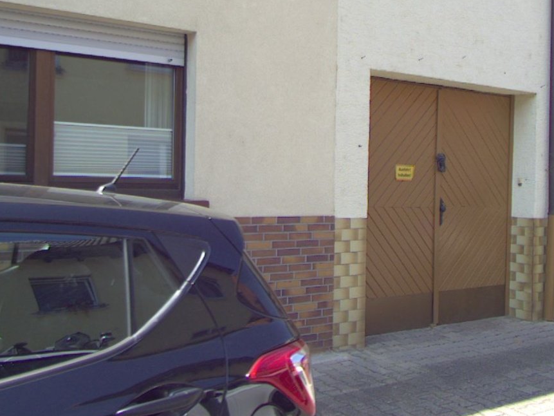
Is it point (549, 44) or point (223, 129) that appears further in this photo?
point (549, 44)

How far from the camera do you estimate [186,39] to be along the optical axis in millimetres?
4885

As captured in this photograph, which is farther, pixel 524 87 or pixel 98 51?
pixel 524 87

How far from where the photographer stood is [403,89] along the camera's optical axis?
6499mm

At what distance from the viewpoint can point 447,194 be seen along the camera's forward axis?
699cm

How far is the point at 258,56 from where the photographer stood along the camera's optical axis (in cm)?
518

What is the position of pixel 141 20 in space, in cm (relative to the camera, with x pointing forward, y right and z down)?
(457, -100, -133)

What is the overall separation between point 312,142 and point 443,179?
208cm

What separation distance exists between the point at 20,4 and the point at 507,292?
19.8ft

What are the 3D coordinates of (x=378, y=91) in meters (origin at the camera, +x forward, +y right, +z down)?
(6.32, 1.00, -1.11)

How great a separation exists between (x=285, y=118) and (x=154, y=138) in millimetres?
1132

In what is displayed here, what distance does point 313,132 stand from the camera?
219 inches

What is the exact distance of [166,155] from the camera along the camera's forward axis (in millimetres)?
4998

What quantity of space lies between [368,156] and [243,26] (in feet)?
6.32

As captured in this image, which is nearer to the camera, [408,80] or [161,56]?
[161,56]

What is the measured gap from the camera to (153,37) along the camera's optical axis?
15.9ft

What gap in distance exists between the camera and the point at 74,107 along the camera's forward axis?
8.21 metres

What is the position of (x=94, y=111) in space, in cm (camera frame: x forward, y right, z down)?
(836, -247, -126)

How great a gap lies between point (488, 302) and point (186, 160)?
4.38 meters

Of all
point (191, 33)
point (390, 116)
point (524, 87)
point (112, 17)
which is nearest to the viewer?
point (112, 17)

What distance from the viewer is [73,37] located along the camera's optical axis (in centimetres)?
444

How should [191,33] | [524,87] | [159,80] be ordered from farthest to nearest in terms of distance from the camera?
[524,87]
[159,80]
[191,33]

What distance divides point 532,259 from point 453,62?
2436 millimetres
